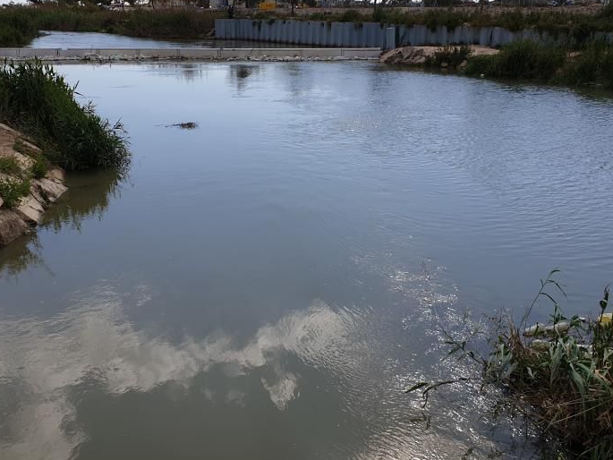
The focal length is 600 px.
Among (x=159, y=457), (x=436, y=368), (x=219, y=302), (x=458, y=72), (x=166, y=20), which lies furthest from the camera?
(x=166, y=20)

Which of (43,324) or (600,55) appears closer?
(43,324)

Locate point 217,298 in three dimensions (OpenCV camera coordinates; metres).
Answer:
(-0.99, 0.76, 6.68)

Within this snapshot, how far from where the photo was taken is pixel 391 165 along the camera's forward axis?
12185 millimetres

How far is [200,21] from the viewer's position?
2240 inches

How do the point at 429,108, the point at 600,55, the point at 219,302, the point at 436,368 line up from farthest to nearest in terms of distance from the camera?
the point at 600,55, the point at 429,108, the point at 219,302, the point at 436,368

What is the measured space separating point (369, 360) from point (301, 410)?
3.09 ft

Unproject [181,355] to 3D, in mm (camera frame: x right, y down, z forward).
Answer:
(-1169, 1169, 5608)

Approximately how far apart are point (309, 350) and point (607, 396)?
8.42ft

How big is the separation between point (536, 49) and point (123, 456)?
85.2 ft

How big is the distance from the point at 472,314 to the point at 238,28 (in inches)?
1954

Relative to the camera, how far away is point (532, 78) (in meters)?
25.8

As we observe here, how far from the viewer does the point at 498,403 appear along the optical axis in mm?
4852

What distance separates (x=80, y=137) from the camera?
37.4 ft

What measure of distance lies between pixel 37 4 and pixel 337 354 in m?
81.3

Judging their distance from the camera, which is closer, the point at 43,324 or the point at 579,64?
the point at 43,324

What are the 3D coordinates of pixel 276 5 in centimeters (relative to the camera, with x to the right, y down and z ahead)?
(-381, -2885, 7567)

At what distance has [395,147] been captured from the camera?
45.0 feet

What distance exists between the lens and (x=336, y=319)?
6.25 meters

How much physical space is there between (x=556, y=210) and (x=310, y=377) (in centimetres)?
595

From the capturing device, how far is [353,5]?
73.8 metres

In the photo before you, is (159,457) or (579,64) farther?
(579,64)

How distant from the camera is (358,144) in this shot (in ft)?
45.7
